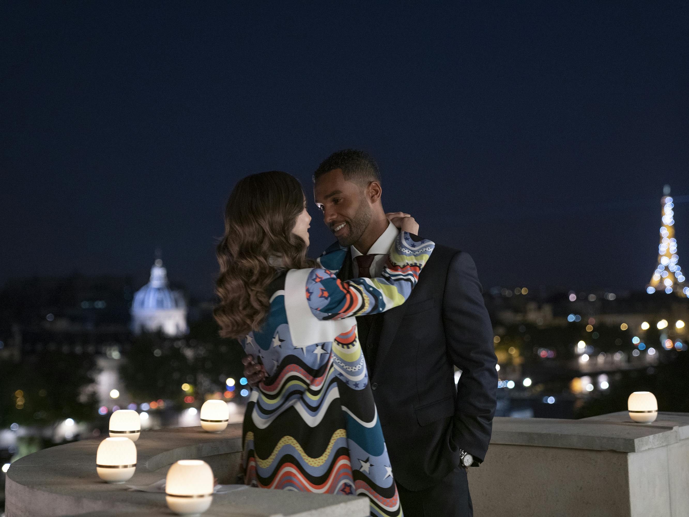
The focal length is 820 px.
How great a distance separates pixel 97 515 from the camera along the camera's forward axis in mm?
2354

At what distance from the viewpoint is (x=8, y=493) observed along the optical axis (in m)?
2.95

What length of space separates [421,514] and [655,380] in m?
34.9

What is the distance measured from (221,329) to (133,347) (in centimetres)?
6409

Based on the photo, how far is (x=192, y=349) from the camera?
65.6 metres

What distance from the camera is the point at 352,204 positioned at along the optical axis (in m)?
3.67

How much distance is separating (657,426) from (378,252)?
196 centimetres

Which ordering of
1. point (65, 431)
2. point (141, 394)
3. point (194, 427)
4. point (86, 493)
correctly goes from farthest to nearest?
1. point (141, 394)
2. point (65, 431)
3. point (194, 427)
4. point (86, 493)

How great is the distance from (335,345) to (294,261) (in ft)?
1.09

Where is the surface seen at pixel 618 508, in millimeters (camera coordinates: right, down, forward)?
(1372, 1252, 4133)

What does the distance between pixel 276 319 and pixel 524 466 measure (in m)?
2.25

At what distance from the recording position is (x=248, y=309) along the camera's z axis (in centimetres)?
284

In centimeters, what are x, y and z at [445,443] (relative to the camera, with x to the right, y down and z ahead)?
(40, 74, 330)

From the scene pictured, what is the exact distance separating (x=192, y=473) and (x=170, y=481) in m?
0.06

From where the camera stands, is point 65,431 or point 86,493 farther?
point 65,431

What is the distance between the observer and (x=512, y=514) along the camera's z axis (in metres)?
4.56

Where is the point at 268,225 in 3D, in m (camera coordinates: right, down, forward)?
(-0.27, -0.12, 2.91)

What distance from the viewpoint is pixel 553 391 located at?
237ft

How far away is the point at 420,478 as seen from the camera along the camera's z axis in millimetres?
3295

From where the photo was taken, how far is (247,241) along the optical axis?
2920 millimetres

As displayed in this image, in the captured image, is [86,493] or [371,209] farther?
[371,209]

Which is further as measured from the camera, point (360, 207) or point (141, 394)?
point (141, 394)

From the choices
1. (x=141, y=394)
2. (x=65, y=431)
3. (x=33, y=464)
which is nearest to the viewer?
(x=33, y=464)
